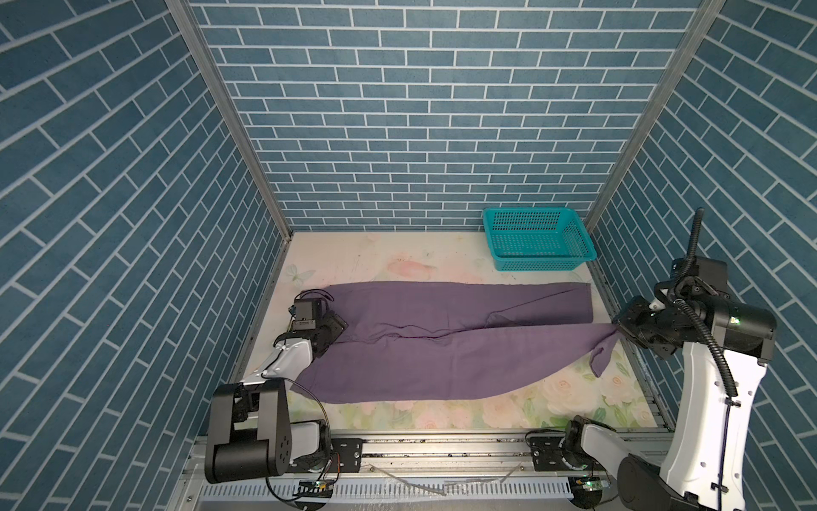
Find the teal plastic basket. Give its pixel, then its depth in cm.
(551, 239), 121.8 cm
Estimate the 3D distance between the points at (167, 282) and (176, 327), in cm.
10.8
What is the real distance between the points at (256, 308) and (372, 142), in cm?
67.4
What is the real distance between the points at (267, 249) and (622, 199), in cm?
124.9
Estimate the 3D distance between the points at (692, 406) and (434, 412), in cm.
57.0
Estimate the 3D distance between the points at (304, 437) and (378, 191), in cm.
78.8
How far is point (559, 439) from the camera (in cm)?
77.0
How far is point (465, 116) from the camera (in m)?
0.916
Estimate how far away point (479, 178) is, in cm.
107.9
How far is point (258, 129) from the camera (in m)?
0.945
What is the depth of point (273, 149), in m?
0.994
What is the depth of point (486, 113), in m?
0.908
